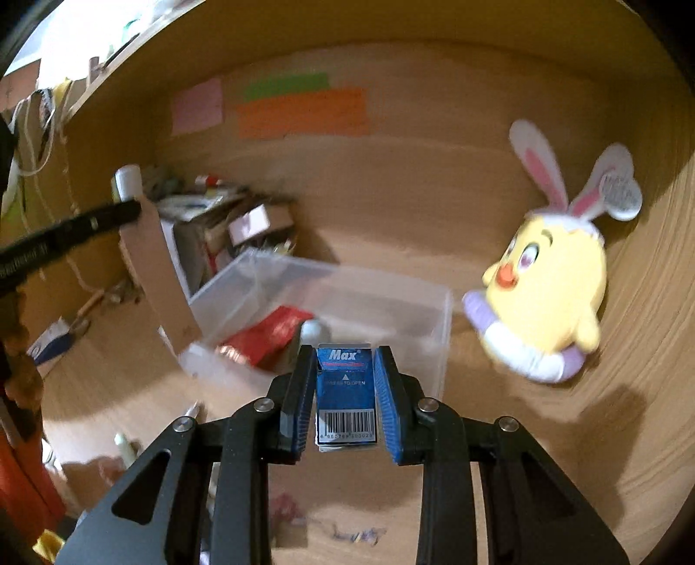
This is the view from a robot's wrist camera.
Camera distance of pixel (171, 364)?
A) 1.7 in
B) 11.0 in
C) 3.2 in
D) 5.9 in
B)
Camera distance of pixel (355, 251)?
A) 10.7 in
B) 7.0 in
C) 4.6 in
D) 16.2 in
D)
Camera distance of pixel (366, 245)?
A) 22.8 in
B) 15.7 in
B)
